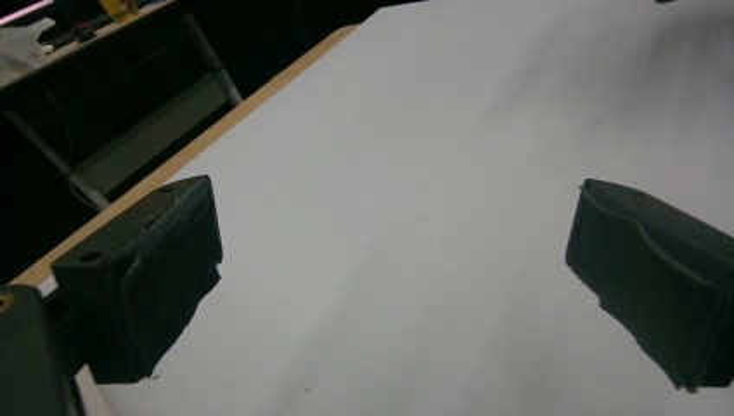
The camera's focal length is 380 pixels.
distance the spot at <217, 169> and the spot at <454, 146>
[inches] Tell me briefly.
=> It's about 9.3 inches.
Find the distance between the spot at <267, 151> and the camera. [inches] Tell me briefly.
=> It's roughly 14.6 inches from the lens.
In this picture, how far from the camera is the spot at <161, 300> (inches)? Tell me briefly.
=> Its depth is about 2.8 inches.
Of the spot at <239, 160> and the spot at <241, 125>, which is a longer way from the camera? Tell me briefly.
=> My answer is the spot at <241, 125>.
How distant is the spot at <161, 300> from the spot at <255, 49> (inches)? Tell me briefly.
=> The distance is about 95.7 inches.
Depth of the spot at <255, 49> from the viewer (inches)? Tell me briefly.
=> 87.4 inches.
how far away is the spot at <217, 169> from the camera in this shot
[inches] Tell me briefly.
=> I'd estimate 14.8 inches.
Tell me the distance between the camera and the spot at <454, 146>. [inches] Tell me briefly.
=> Its depth is about 11.0 inches.
